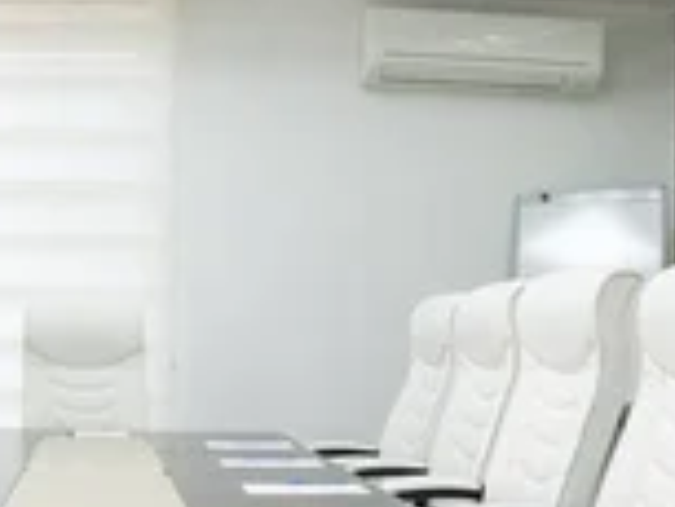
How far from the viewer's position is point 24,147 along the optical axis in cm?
600

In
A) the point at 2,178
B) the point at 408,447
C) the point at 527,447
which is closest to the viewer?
the point at 527,447

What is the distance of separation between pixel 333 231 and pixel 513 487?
123 inches

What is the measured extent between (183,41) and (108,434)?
256 cm

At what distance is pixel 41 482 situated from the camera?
8.46 feet

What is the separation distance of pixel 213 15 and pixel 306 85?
0.58 metres

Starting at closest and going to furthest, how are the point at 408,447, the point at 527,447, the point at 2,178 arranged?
the point at 527,447, the point at 408,447, the point at 2,178

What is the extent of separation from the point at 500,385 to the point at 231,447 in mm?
840

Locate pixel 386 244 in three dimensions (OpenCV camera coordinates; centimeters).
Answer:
(21, -4, 633)

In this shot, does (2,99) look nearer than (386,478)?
No

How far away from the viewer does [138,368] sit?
475cm

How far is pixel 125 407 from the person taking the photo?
15.4ft

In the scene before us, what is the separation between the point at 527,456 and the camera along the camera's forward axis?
3263 mm

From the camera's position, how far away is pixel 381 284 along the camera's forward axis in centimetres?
631

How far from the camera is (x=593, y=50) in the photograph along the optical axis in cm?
628

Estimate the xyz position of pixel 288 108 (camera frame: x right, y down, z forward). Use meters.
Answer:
(-0.27, -0.72, 6.25)

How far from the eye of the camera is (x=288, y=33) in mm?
6252

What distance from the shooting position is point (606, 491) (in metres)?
2.73

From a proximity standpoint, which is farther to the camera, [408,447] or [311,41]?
[311,41]

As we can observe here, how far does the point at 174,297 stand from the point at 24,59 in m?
1.39

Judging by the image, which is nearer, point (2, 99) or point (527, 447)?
point (527, 447)

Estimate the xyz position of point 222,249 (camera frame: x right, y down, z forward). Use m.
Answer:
(-0.59, -0.02, 6.15)

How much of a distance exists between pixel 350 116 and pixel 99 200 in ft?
4.37
